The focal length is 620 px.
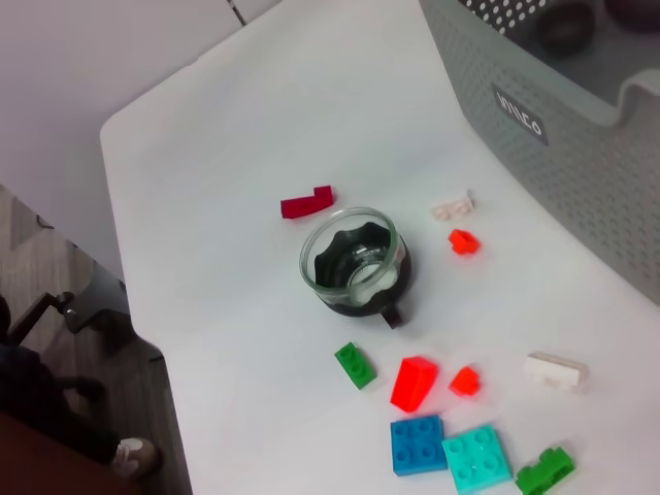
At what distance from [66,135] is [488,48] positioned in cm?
66.5

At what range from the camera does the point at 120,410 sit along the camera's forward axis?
1626 mm

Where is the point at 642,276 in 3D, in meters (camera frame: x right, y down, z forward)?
(0.172, 0.015, 0.354)

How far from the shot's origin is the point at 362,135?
589mm

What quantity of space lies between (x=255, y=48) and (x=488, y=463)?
23.22 inches

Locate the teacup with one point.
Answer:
(355, 260)

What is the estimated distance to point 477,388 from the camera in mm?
392

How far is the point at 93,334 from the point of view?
6.083ft

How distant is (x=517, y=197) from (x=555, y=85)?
17.8 cm

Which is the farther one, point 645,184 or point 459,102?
point 459,102

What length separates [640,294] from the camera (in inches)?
15.10

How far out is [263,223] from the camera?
0.580 meters

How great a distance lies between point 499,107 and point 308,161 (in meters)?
0.241

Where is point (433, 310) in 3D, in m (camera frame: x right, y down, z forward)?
(0.069, 0.043, 0.443)

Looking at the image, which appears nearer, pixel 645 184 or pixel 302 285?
pixel 645 184

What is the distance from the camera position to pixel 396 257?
436 mm

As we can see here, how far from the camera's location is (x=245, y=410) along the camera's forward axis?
1.525 ft

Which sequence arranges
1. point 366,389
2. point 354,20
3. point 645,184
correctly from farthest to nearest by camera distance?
point 354,20
point 366,389
point 645,184
